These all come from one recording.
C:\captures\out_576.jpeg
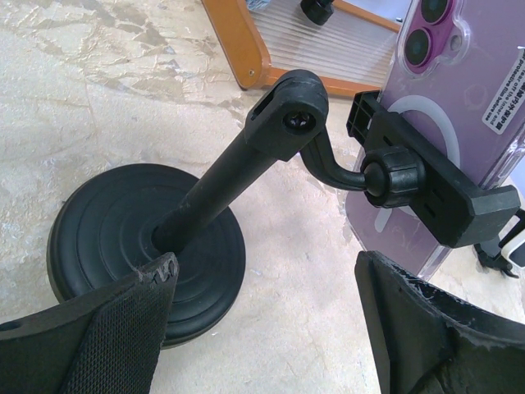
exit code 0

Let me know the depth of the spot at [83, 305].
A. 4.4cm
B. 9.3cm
B
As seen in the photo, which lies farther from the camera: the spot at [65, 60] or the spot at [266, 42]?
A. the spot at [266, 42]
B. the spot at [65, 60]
A
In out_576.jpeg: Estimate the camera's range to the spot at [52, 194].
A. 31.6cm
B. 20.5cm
B
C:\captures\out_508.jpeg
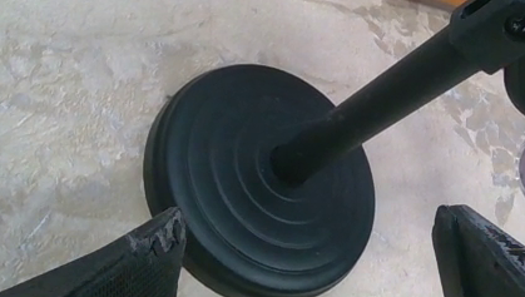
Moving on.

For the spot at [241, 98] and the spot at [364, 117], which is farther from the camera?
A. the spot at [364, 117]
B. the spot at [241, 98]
B
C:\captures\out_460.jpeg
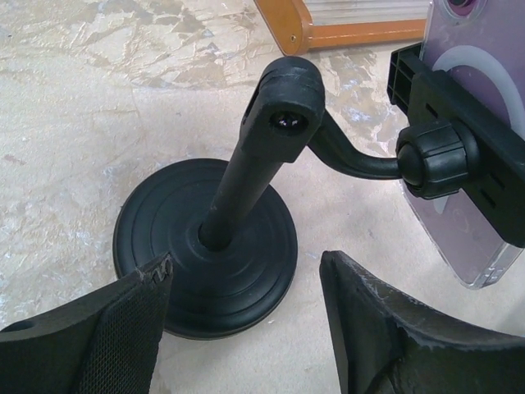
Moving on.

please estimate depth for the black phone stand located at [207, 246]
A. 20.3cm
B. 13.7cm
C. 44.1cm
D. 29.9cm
A
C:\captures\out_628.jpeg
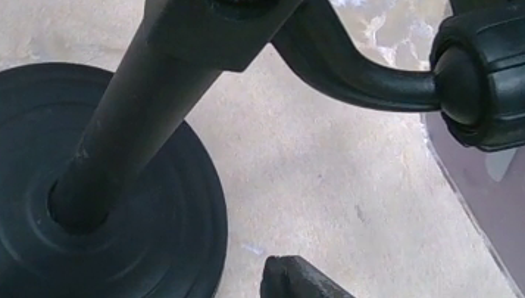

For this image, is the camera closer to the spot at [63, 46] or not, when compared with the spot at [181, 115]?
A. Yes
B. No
B
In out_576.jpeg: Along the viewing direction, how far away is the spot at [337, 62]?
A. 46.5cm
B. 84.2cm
A
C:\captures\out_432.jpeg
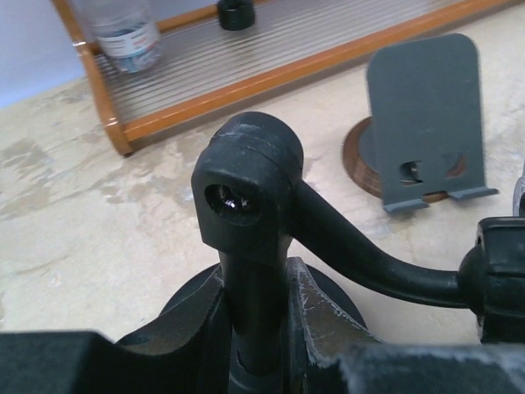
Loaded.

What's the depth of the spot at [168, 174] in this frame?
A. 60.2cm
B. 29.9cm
B
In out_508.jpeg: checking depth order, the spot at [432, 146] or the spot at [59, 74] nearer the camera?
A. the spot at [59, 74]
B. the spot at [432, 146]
A
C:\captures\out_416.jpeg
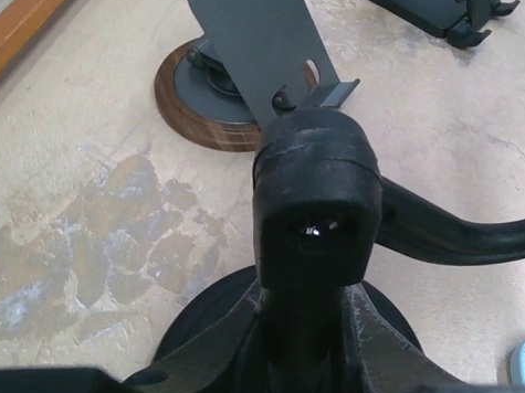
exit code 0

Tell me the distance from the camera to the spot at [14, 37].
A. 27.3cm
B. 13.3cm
A
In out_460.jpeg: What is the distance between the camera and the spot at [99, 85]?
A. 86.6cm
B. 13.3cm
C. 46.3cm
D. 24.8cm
D
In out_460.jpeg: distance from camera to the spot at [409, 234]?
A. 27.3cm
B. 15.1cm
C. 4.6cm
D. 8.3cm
A
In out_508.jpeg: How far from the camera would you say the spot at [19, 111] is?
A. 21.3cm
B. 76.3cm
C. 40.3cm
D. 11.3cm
A
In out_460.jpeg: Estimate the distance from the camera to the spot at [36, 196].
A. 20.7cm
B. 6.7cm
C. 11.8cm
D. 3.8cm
A
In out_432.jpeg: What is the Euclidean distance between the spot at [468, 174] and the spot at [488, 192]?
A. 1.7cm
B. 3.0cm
A
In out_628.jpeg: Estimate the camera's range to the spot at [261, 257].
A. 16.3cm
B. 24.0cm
B
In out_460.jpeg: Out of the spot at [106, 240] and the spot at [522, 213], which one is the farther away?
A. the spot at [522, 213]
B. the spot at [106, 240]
B
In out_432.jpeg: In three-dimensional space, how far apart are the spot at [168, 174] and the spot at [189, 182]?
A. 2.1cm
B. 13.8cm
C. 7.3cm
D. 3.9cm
A
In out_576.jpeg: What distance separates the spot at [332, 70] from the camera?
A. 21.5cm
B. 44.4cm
B
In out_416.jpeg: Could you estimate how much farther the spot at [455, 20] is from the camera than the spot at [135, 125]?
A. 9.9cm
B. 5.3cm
B
